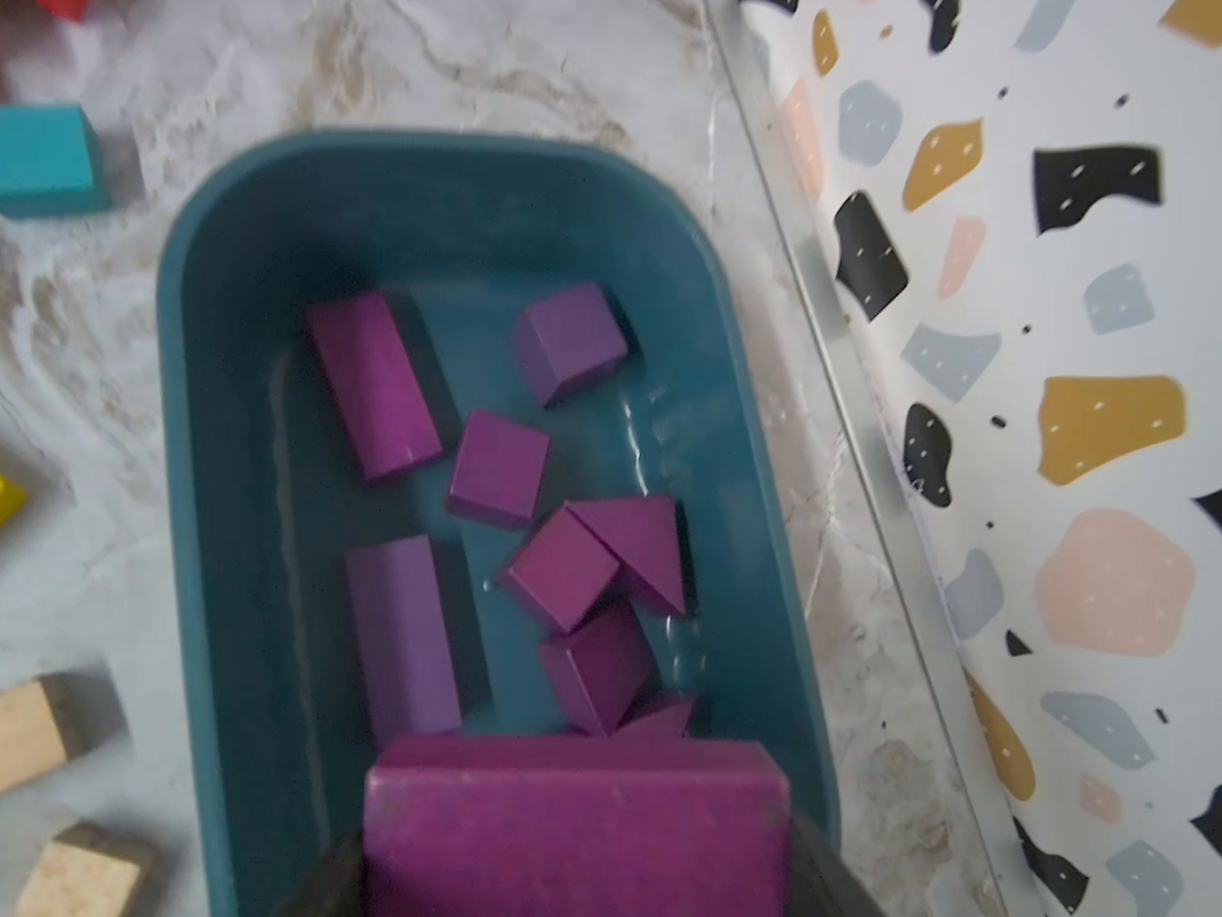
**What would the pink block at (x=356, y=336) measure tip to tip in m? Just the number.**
0.059

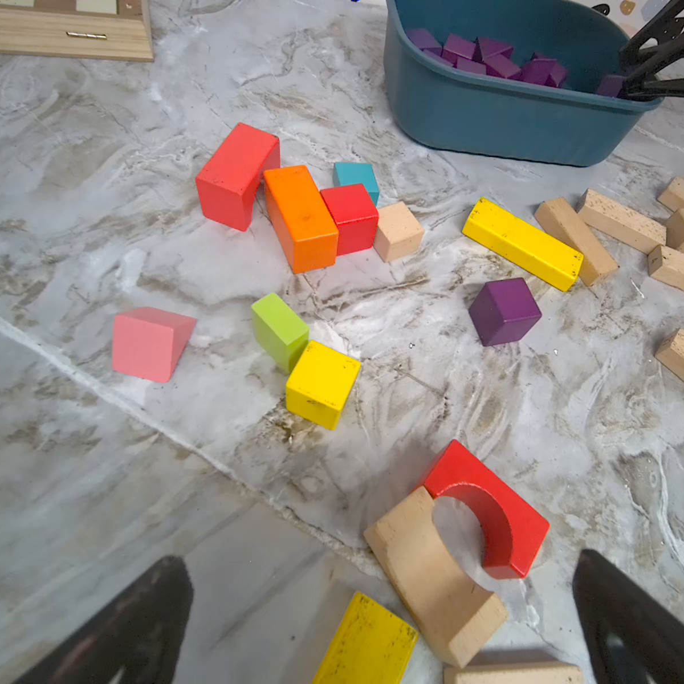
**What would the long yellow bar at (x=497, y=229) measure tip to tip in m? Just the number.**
0.089

